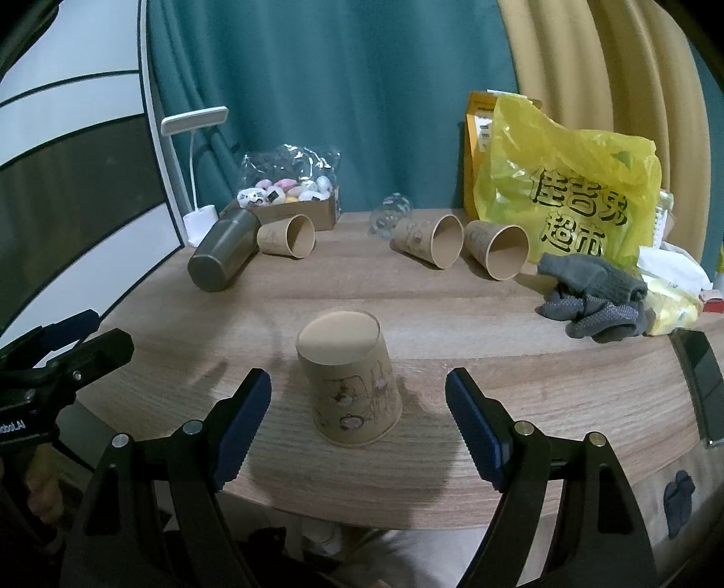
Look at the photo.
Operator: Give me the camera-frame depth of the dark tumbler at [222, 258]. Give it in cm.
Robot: 36.7 cm
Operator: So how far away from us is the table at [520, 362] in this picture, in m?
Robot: 0.217 m
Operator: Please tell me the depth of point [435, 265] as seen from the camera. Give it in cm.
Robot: 37.5 cm
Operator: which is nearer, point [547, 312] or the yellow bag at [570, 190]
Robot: point [547, 312]
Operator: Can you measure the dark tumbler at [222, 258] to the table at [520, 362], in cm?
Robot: 39.3 cm
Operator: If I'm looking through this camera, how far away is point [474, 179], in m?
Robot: 0.448 m
